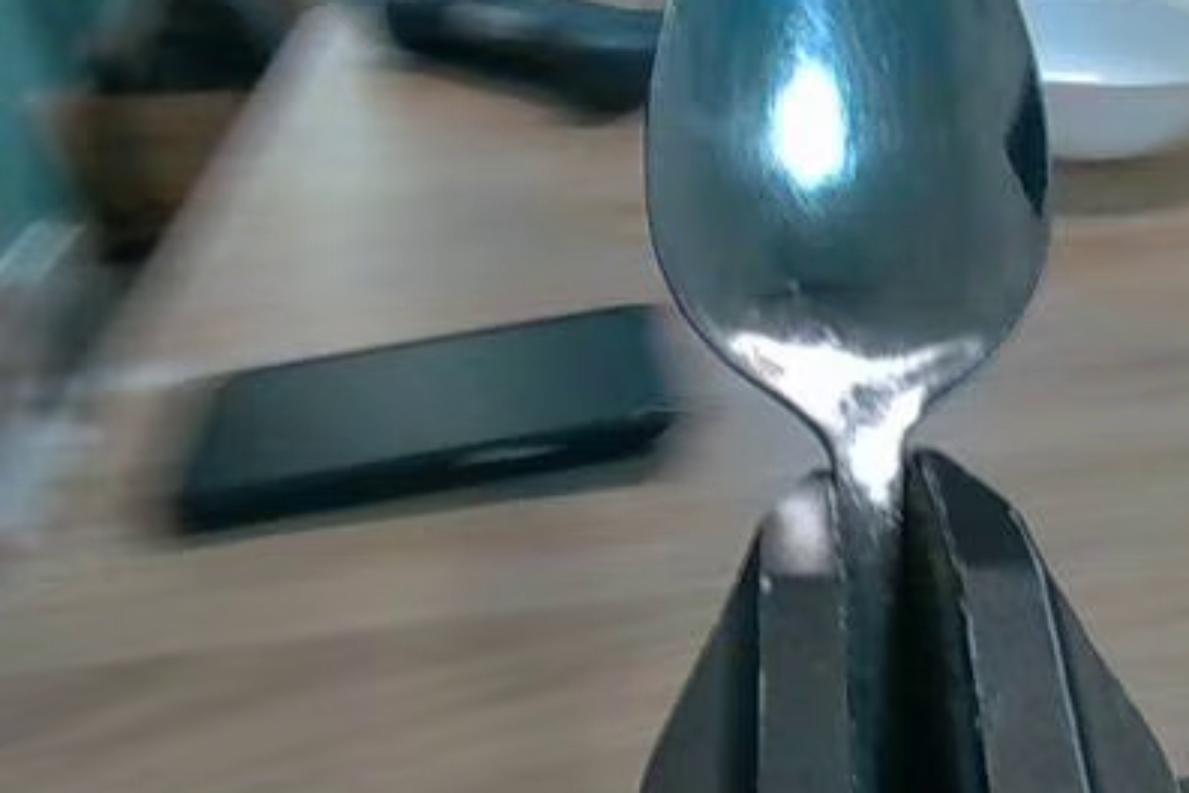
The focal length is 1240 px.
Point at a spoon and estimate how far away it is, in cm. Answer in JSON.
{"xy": [842, 115], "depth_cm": 11.9}
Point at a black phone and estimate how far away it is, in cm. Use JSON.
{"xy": [583, 394], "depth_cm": 35.0}
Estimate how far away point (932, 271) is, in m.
0.119
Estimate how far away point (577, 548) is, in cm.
31.3
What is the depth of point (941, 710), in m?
0.076
